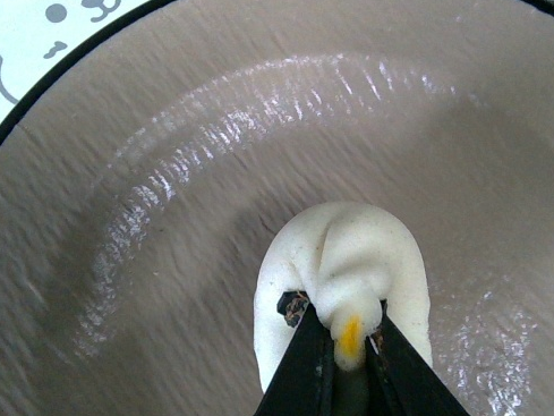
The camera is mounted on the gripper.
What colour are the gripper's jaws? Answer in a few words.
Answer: Black
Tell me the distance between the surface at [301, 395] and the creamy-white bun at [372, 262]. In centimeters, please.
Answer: 3.2 cm
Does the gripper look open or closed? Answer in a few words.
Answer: Closed, pinching something
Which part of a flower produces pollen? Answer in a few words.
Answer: The anther
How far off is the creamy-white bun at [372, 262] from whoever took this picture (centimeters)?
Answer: 9.0 cm
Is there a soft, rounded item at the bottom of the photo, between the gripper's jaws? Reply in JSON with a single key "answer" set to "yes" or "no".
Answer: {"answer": "yes"}
